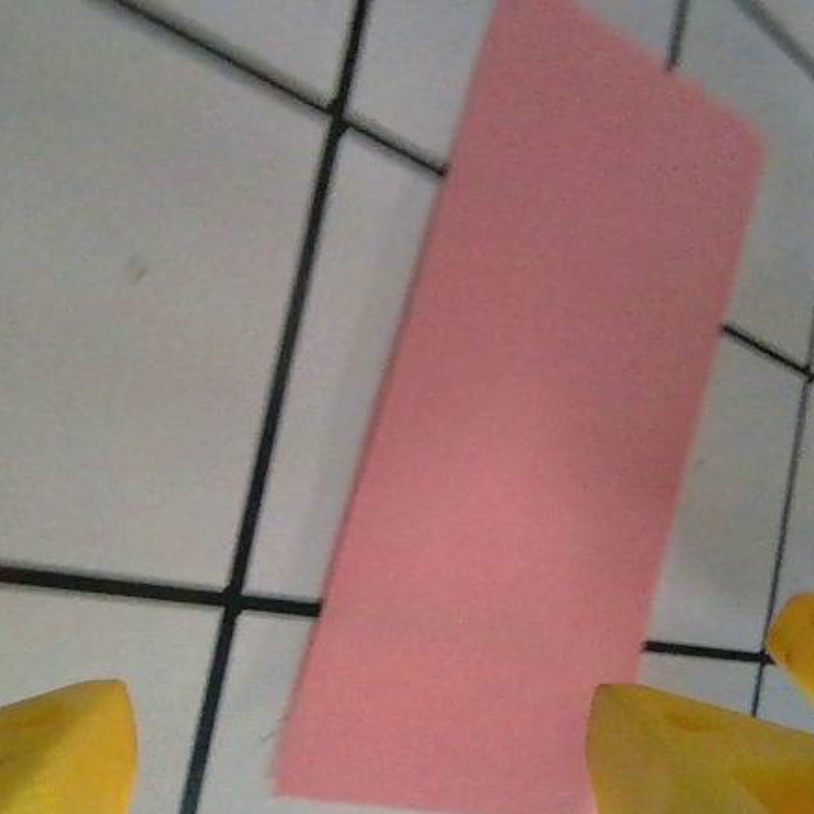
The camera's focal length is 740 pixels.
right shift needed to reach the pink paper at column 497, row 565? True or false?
true
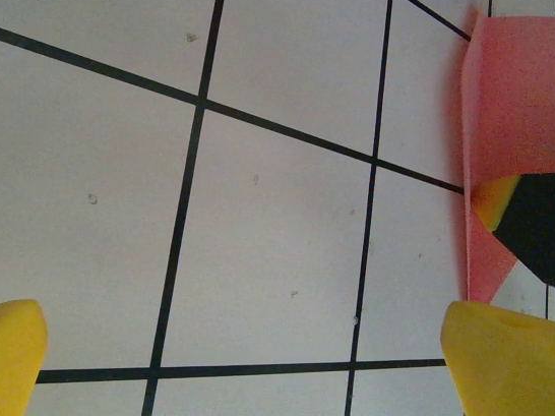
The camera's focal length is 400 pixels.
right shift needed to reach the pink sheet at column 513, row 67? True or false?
true
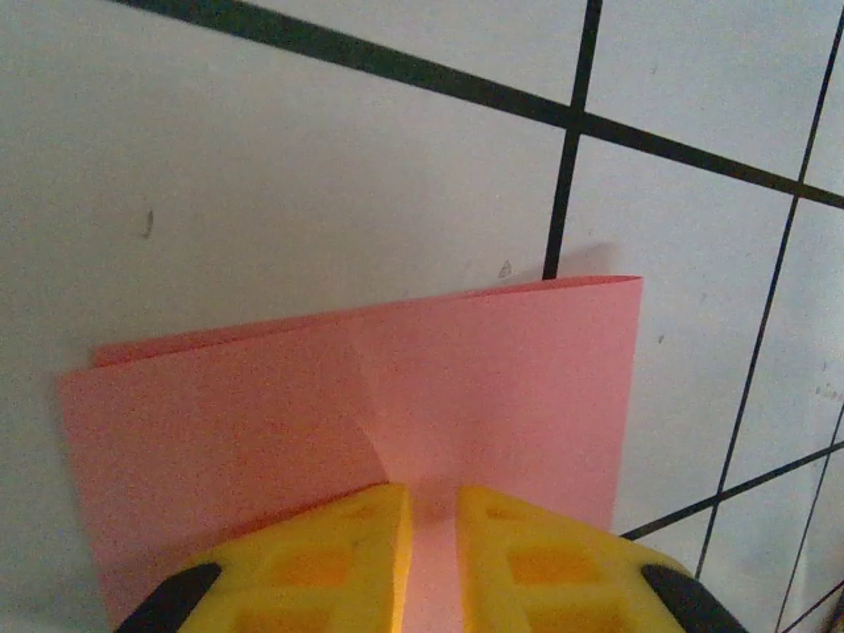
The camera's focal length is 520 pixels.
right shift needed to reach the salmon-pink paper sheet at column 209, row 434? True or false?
false
